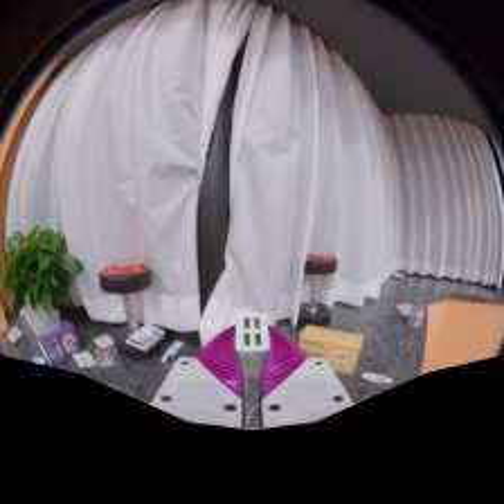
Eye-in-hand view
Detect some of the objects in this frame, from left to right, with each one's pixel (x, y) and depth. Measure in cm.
1. white plastic packet: [104, 340]; 48.0 cm
2. red and black stool: [127, 280]; 42.1 cm
3. white book: [145, 334]; 47.7 cm
4. white book: [156, 336]; 48.4 cm
5. white tube: [174, 347]; 54.2 cm
6. red and black stool: [313, 311]; 73.5 cm
7. white curtain: [313, 172]; 59.5 cm
8. yellow cardboard box: [340, 352]; 41.9 cm
9. white plastic packet: [379, 379]; 34.7 cm
10. white plastic packet: [403, 309]; 70.4 cm

